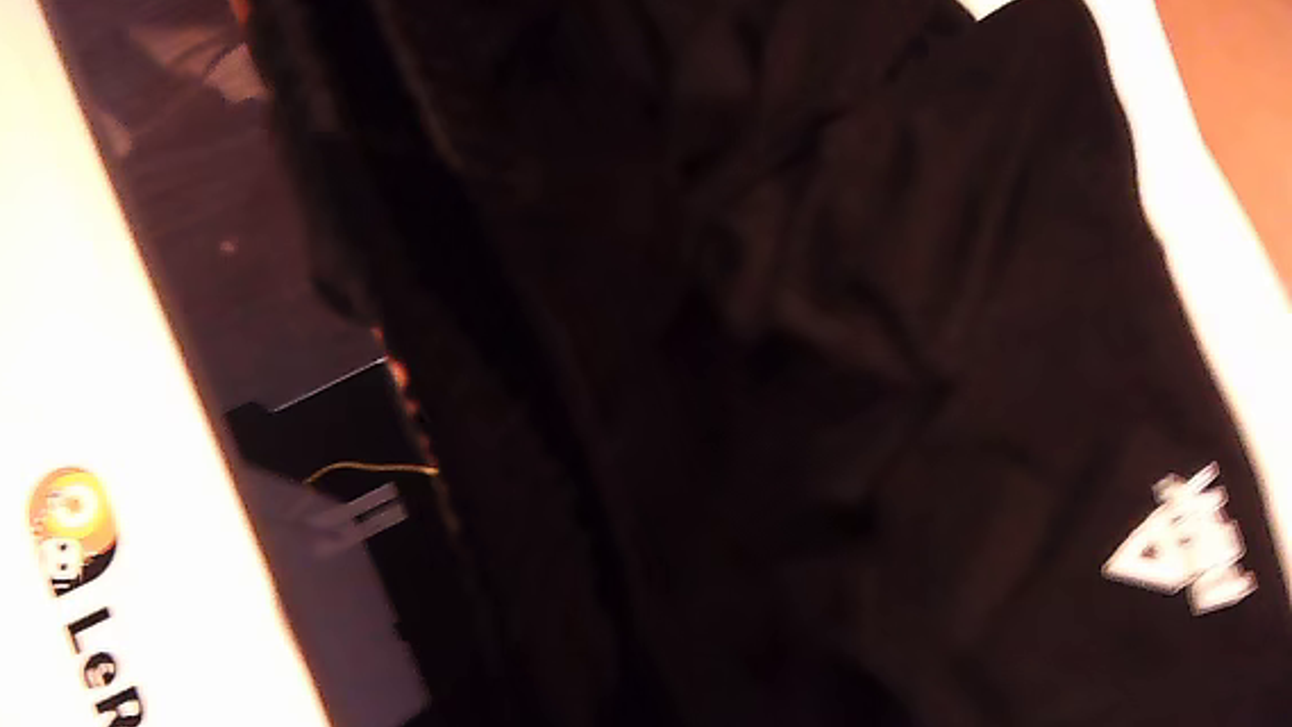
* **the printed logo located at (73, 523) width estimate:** 3.2 cm
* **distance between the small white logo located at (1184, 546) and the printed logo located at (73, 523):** 40.5 cm
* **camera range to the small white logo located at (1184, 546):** 34.0 cm
